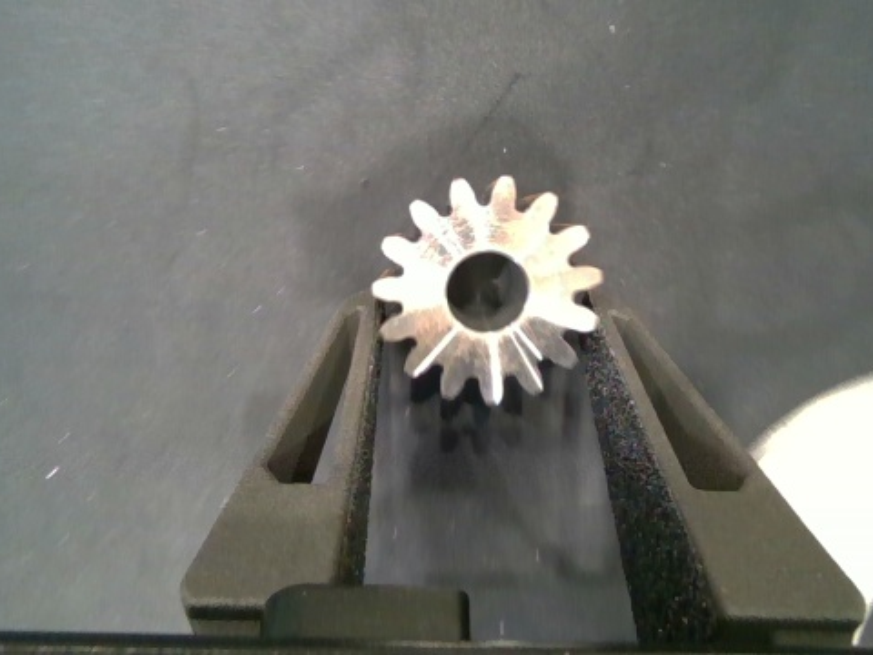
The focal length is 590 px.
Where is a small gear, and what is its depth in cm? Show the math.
Location: (490, 301)
Edge pixels: (473, 378), (505, 176)
Span in the image = sqrt((505 - 473)**2 + (378 - 176)**2) = 205 px
Real span ~ 4.0 cm
Distance from the camera = focal length * real span / span in the image = 590 * 4.0 / 205 = 11.5 cm
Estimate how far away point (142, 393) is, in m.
0.140
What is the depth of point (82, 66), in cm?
12.7
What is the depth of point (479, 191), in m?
0.131
